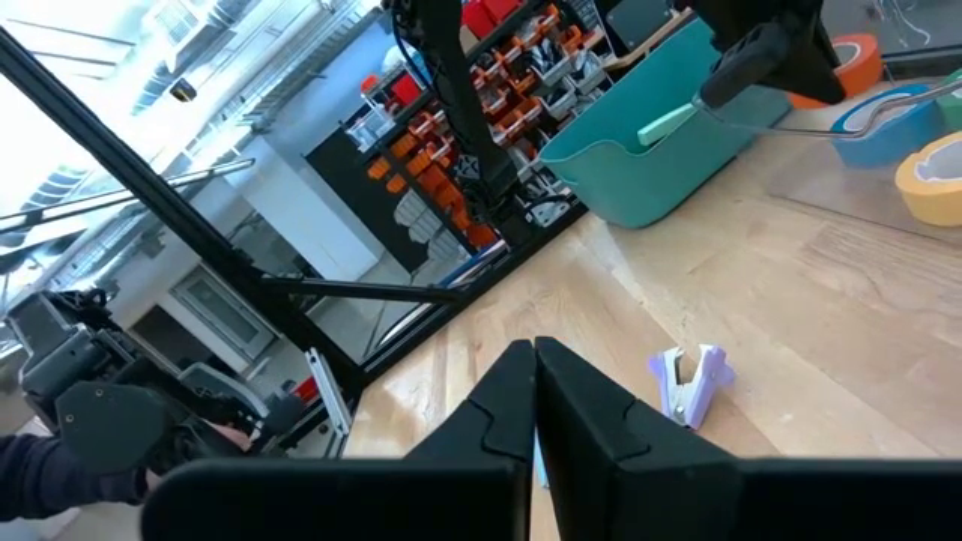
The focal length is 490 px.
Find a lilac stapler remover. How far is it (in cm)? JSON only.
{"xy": [686, 397], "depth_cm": 30.2}
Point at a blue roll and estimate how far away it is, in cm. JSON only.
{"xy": [910, 129], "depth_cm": 34.4}
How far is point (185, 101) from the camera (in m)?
4.09
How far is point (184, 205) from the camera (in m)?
0.70
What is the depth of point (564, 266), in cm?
62.4
